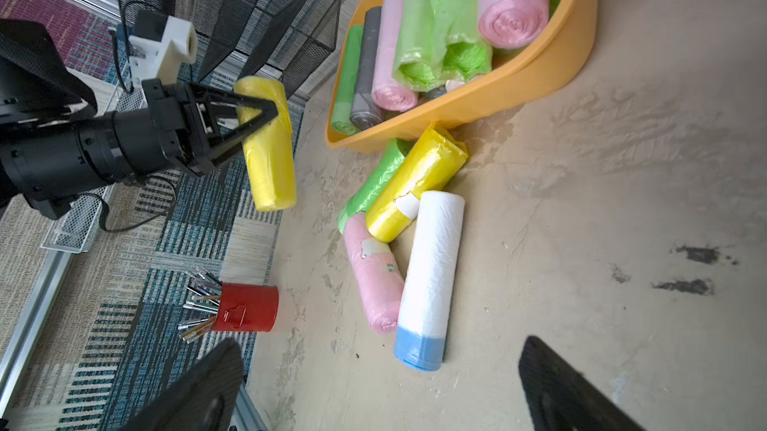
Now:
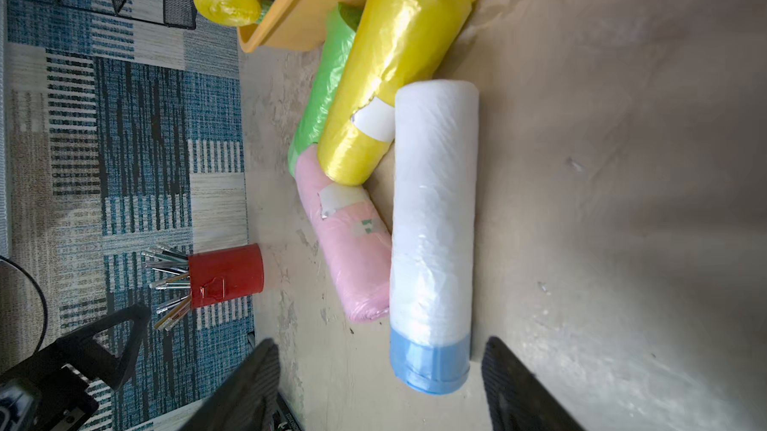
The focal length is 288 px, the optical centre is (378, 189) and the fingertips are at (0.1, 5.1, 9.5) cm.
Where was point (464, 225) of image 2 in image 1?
[449, 269]
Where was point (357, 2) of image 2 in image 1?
[406, 139]
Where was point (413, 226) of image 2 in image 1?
[422, 263]
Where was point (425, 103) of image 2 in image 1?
[437, 202]
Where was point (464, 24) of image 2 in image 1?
[461, 166]
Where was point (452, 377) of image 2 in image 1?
[432, 360]
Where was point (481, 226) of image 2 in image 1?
[458, 275]
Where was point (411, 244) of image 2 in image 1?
[419, 274]
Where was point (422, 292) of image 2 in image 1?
[421, 302]
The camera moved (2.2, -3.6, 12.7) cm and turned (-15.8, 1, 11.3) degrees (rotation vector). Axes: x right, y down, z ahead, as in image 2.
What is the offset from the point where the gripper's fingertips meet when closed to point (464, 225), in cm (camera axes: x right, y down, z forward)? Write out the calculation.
In image 1: (449, 269)
Lens distortion: small, but non-square pixels can throw off triangulation
Depth by eye ≈ 14.1 cm
Right of the camera = (x - centre x) * depth / focal length = (464 - 378) * 14.1 / 288 = 4.2 cm
Down from the camera = (y - centre y) * depth / focal length = (225 - 189) * 14.1 / 288 = 1.8 cm
Offset = (right, down, depth) - fingertips = (4.2, 1.8, 14.1) - (0.1, 5.1, 9.5) = (4.1, -3.3, 4.6) cm
If I closed now, would that point be between the fingertips? no
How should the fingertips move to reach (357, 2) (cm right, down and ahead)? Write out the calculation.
In image 1: (406, 139)
Lens distortion: small, but non-square pixels can throw off triangulation
Depth by eye ≈ 20.6 cm
Right of the camera ≈ -1.5 cm
Down from the camera ≈ -12.5 cm
Offset = (right, down, depth) - fingertips = (-1.5, -12.5, 20.6) - (0.1, 5.1, 9.5) = (-1.6, -17.6, 11.1) cm
If I closed now, would that point be between the fingertips? no
